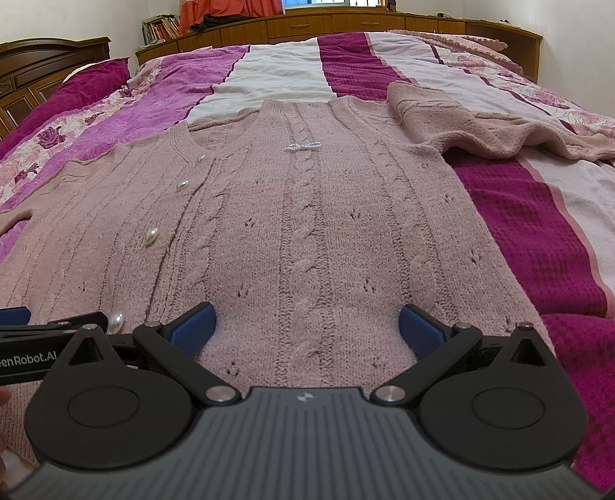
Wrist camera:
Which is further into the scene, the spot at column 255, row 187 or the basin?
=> I don't see the basin anywhere in the frame.
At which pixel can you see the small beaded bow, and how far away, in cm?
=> column 302, row 146, 27.3 cm
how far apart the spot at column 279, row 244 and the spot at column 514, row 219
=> A string stretched from the spot at column 279, row 244 to the spot at column 514, row 219 would measure 17.0 cm.
